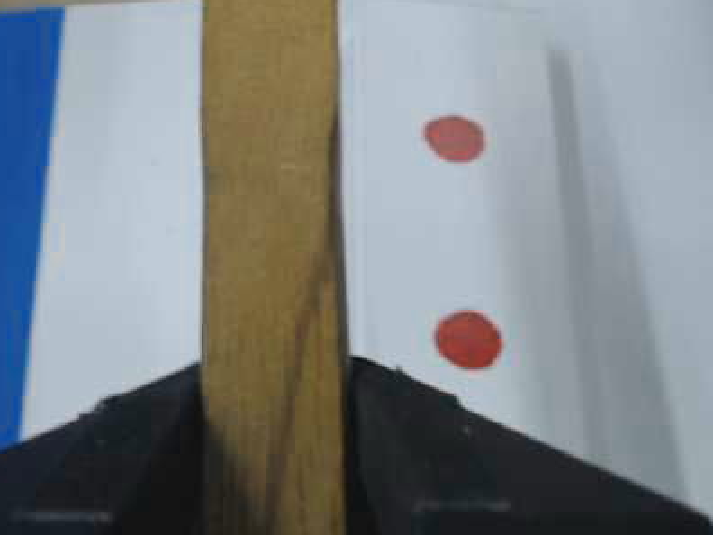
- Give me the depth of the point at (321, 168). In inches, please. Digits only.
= 5.5
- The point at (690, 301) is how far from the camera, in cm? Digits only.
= 31.6
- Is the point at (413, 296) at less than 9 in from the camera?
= No
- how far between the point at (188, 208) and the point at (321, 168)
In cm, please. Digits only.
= 17.7
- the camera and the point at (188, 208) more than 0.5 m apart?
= No
